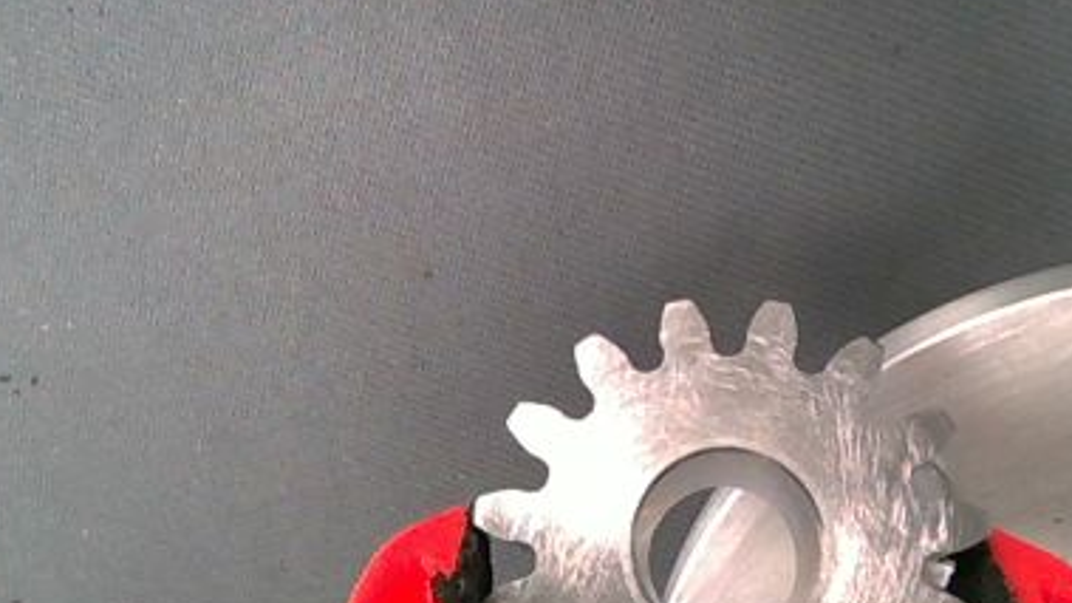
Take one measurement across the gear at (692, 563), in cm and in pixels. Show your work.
Physical size ≈ 3.8 cm
Endpoints: (492, 596), (975, 518)
Size in pixels = √((975 − 492)² + (596 − 518)²) = 489 px
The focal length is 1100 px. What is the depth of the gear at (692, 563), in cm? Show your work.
Distance = focal length × physical size ÷ size in pixels = 1100 × 3.8 ÷ 489 = 8.5 cm
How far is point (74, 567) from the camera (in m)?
0.16
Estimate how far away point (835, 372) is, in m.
0.09
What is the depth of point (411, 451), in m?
0.15
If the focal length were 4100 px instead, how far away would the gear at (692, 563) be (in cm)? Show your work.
Distance = focal length × physical size ÷ size in pixels = 4100 × 3.8 ÷ 489 = 31.9 cm
